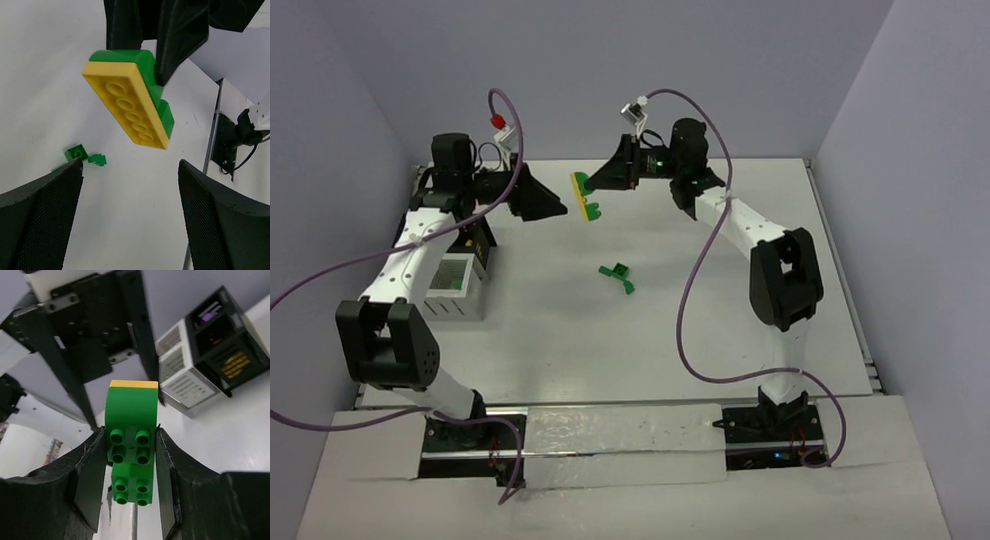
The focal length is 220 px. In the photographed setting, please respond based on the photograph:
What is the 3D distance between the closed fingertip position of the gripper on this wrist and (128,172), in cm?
33.3

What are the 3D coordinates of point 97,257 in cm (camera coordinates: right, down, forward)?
(-6.5, 21.2, 37.8)

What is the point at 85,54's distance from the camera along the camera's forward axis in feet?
1.773

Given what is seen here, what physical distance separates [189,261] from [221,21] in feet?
1.503

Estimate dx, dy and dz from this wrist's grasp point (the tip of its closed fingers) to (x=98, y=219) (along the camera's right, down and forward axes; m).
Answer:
(-0.063, 0.137, 0.255)

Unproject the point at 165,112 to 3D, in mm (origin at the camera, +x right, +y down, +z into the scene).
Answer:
(22, -17, 162)

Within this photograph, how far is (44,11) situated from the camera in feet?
1.720

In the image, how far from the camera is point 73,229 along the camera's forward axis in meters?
0.375

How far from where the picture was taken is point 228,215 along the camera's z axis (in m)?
0.066

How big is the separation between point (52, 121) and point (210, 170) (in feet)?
1.394

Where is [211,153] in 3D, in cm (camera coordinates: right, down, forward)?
(22.0, 5.3, 63.2)

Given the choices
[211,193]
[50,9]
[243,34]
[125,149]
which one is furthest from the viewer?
[243,34]

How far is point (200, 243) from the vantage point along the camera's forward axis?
0.311 feet

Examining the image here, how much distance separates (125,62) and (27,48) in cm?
43.4

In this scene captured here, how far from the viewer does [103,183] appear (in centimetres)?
43.6

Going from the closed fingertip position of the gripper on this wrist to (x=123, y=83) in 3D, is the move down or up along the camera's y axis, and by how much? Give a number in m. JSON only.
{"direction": "up", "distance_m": 0.047}

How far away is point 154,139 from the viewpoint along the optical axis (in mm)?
177

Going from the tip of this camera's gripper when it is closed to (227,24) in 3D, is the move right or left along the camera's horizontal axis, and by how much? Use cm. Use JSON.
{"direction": "right", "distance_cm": 11.2}

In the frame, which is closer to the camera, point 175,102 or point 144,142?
point 144,142

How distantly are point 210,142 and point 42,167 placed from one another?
0.479 m

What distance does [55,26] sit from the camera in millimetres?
525

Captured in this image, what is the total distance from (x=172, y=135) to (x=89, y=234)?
1.062 ft

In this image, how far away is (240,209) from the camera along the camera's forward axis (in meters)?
0.067

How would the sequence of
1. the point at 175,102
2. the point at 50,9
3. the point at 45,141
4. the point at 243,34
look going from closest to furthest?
the point at 45,141
the point at 50,9
the point at 175,102
the point at 243,34

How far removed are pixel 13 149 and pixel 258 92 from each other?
2.803 feet

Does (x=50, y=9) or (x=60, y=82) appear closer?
(x=60, y=82)

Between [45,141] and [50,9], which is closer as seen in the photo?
[45,141]
